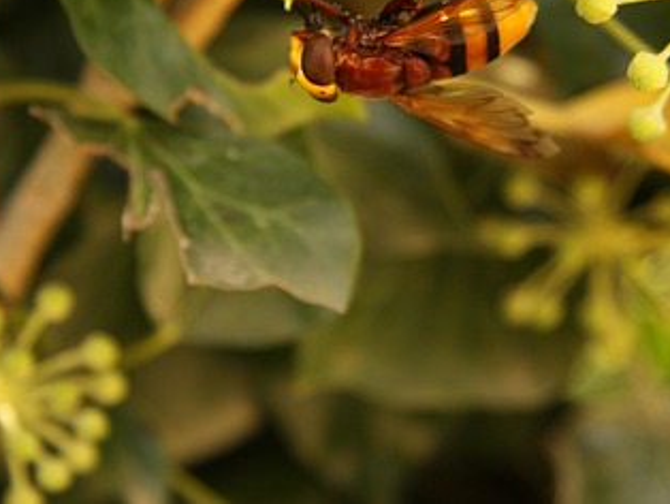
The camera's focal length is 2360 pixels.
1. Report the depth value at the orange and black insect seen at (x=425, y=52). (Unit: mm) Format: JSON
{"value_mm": 183}
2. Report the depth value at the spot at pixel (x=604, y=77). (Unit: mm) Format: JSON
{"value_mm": 225}
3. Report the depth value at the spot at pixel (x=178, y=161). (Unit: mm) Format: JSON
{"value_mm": 197}
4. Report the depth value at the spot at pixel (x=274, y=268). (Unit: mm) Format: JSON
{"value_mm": 192}
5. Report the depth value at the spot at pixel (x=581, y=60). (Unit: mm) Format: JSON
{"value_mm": 226}
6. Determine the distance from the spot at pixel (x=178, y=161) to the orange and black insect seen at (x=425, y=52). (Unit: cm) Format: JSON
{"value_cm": 2.6}
